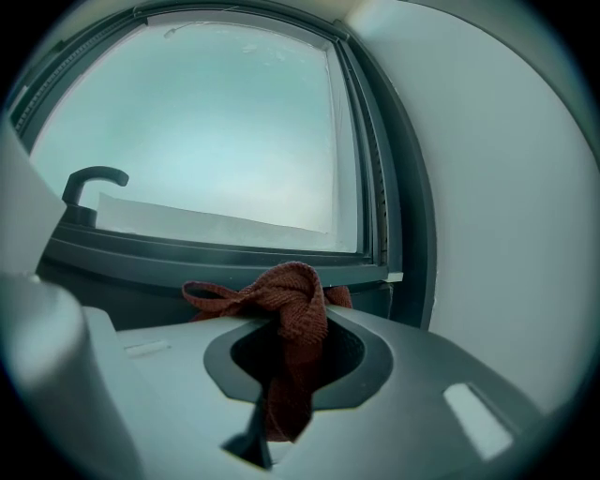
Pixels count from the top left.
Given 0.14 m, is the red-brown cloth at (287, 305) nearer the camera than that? yes
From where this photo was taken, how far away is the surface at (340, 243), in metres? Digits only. 0.206
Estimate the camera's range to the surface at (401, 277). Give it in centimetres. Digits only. 14.4
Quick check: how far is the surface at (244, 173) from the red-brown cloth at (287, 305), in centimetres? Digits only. 16.5
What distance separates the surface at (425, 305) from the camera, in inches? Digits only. 5.0
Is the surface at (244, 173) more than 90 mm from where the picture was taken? yes
